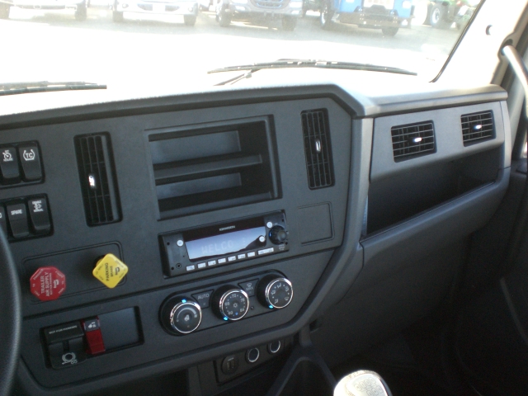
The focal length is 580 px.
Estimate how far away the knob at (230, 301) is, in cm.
81.5
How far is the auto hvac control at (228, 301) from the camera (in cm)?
81.5
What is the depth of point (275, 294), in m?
0.831
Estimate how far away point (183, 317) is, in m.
0.775
